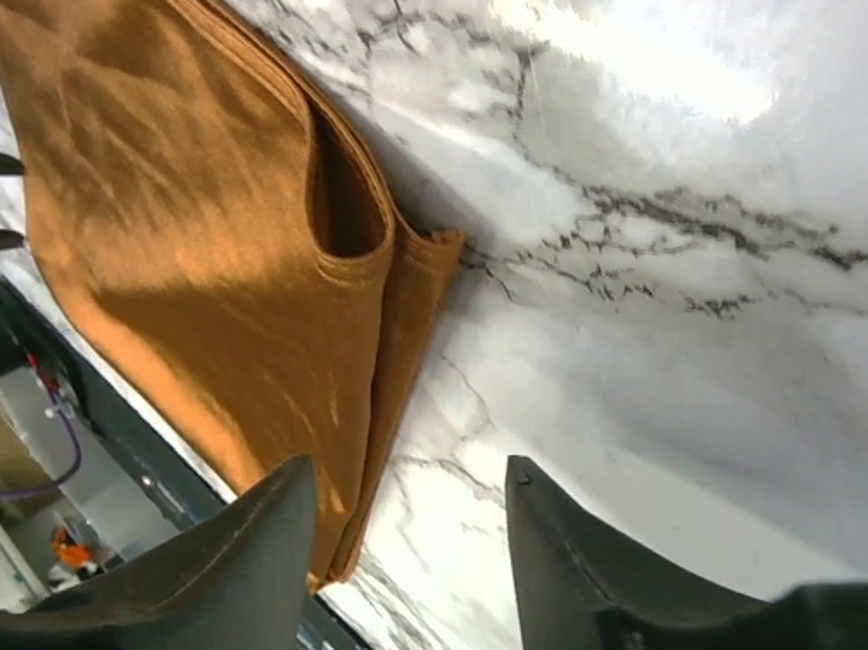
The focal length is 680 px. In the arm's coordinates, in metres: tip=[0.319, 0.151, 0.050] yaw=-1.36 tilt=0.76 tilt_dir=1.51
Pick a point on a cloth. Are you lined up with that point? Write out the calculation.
Cloth: pixel (221, 242)
Where the gripper would land if lowered vertically: (513, 390)
Error right in the picture ≈ -0.117 m
Error up in the picture ≈ 0.004 m
Picture right, in the arm's axes = (cos(yaw), sin(yaw)) = (cos(-1.36), sin(-1.36)) = (0.209, -0.978)
Picture up, in the arm's axes = (-sin(yaw), cos(yaw)) = (0.978, 0.209)
Move = error right × picture right + error up × picture up = -0.117 × (0.209, -0.978) + 0.004 × (0.978, 0.209) = (-0.021, 0.115) m
New position = tip + move = (0.319, 0.151) + (-0.021, 0.115) = (0.298, 0.266) m
Length of the move = √((-0.021)² + 0.115²) = 0.117 m
Lined up (within 0.02 m)? 0.117 ≥ 0.02, so no
